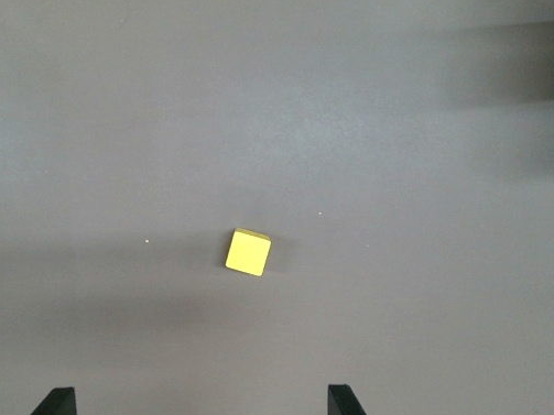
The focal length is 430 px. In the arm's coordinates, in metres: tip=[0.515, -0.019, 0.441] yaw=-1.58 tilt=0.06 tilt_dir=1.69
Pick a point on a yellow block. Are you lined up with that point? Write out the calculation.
Yellow block: pixel (247, 252)
Going straight down, the gripper lands at: (238, 246)
Gap right in the picture ≈ 0.012 m
Gap up in the picture ≈ -0.008 m
Picture right, in the arm's axes = (cos(yaw), sin(yaw)) = (cos(-1.58), sin(-1.58)) = (-0.009, -1.000)
Picture up, in the arm's axes = (-sin(yaw), cos(yaw)) = (1.000, -0.009)
Move = gap right × picture right + gap up × picture up = 0.012 × (-0.009, -1.000) + (-0.008) × (1.000, -0.009) = (-0.008, -0.012) m
New position = tip + move = (0.515, -0.019) + (-0.008, -0.012) = (0.507, -0.031) m
Length of the move = √((-0.008)² + (-0.012)²) = 0.014 m
Lined up (within 0.02 m)? 0.014 < 0.02, so yes
